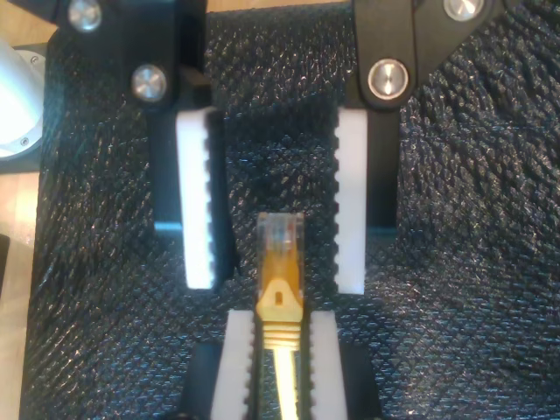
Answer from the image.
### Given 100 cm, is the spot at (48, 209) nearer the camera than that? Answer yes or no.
yes

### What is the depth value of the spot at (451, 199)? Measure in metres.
approximately 0.41 m

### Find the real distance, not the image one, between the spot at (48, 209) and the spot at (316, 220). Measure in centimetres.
approximately 23 cm

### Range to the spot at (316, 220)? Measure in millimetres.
approximately 417 mm

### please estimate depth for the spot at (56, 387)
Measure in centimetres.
approximately 42 cm

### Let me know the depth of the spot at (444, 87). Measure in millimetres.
approximately 422 mm

